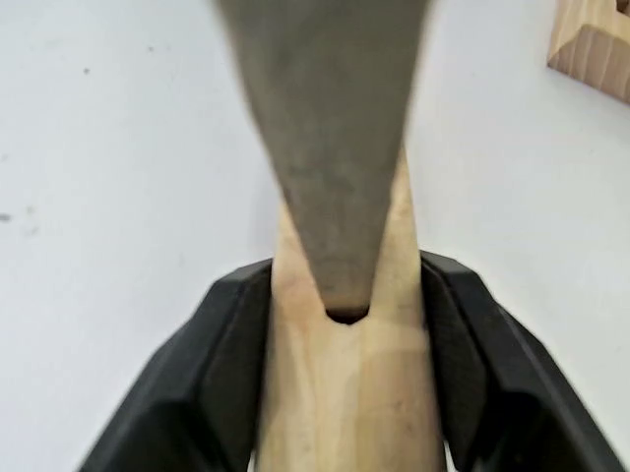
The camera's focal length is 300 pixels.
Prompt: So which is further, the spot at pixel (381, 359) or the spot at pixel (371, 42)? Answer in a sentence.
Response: In this photo, of the spot at pixel (381, 359) and the spot at pixel (371, 42), the more distant one is the spot at pixel (381, 359).

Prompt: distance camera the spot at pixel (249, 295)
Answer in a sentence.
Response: The range from the camera to the spot at pixel (249, 295) is 0.070 m.

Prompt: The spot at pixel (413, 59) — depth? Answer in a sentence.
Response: Measured from the camera, the spot at pixel (413, 59) is 0.034 m away.

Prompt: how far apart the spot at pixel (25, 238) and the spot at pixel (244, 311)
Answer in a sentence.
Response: The segment joining the spot at pixel (25, 238) and the spot at pixel (244, 311) has a length of 0.102 m.

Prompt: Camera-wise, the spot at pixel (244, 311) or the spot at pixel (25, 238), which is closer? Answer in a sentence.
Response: Of the spot at pixel (244, 311) and the spot at pixel (25, 238), the camera is closer to the spot at pixel (244, 311).

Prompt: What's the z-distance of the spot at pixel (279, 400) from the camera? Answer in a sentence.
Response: The spot at pixel (279, 400) appears at a camera distance of 0.070 m.

